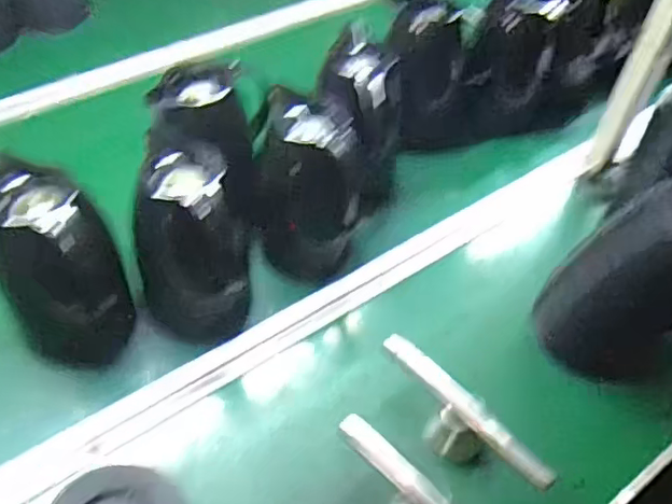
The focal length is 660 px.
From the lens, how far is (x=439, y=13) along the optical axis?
85.2 centimetres

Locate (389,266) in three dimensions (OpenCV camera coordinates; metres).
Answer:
(0.066, 0.018, 0.814)

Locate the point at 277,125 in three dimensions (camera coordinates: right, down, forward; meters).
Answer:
(-0.064, -0.137, 0.710)

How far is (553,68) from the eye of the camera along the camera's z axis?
0.945 metres

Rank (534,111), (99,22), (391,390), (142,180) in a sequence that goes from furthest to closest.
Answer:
(99,22), (534,111), (391,390), (142,180)

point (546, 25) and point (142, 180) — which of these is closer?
point (142, 180)

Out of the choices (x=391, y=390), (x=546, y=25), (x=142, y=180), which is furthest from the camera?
(x=546, y=25)

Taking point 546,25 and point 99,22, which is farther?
point 99,22

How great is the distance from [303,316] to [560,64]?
1.741 ft

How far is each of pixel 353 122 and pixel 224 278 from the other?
21.2 cm

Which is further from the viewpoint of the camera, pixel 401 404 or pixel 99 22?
pixel 99 22

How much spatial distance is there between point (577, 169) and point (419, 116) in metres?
0.255

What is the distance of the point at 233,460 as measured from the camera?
2.107 ft

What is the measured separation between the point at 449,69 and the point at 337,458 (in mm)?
539

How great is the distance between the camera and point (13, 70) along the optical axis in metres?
1.114

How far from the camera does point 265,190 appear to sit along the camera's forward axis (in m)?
0.738

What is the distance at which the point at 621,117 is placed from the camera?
87.5 centimetres

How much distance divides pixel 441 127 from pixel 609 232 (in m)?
0.350

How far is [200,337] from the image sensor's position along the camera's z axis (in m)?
0.734

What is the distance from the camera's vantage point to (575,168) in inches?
38.20

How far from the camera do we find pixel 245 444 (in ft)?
2.144

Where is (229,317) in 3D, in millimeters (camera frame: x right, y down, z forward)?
(-120, 74, 743)

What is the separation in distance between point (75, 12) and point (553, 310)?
89.6 centimetres
